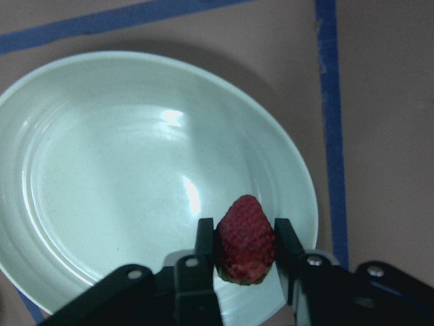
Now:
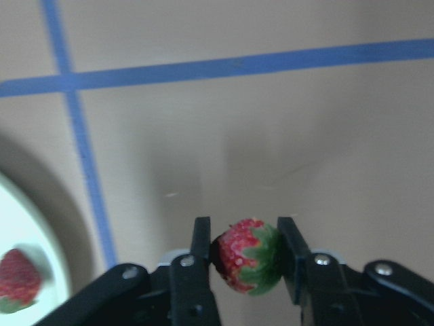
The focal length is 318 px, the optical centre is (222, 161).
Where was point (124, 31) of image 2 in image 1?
out of view
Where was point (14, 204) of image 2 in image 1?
[272, 129]
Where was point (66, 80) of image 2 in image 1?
out of view
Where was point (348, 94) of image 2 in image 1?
out of view
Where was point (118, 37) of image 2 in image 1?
out of view
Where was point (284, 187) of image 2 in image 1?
out of view
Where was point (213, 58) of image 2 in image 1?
out of view
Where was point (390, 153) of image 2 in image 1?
out of view
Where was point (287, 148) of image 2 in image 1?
out of view
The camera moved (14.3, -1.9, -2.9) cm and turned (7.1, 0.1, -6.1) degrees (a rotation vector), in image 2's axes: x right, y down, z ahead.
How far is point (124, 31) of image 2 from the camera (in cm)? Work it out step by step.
Same point in image 1: out of view, so can't triangulate
Depth by eye ≈ 17.2 cm
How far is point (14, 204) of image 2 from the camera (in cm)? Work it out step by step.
Same point in image 1: (272, 129)
Lens distortion: small
Without the rotation = (272, 129) rotated by (-7.1, -0.1, 6.1) degrees = (272, 174)
Disparity in x = 272 - 14 = 258 px
Pixels from centre = 272 - 222 = 50 px
Depth = (focal length * move right - pixels from centre * move ahead) / disparity = (318 * 14.3 - 50 * (-2.9)) / 258 = (4547.4 - (-145)) / 258 = 4692.4 / 258 = 18.2 cm
